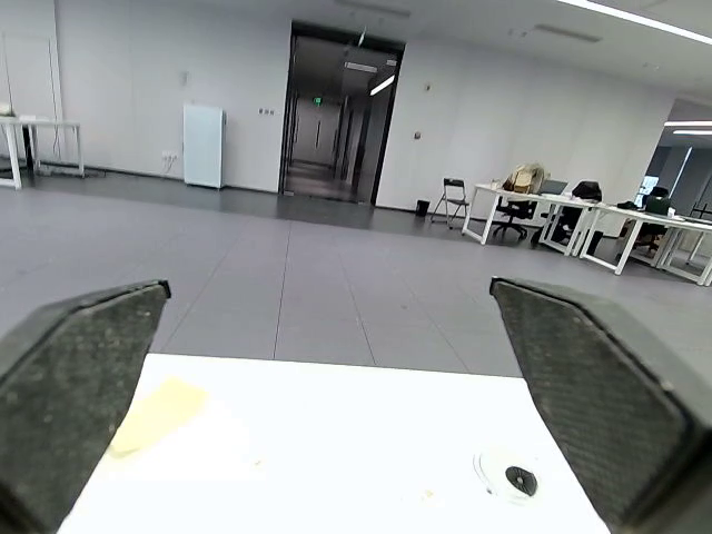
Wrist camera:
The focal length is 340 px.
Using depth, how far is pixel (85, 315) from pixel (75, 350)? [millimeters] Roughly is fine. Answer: 7 mm
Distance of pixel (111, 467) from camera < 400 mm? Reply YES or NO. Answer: YES
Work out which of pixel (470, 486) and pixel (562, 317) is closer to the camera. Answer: pixel (562, 317)
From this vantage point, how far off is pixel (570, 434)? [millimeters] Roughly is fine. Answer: 67 mm
